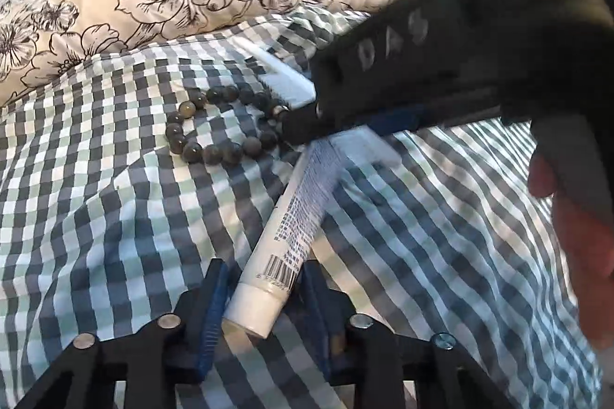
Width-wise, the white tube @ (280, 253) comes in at 2.2 cm.
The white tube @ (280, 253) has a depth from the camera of 11.3 cm.
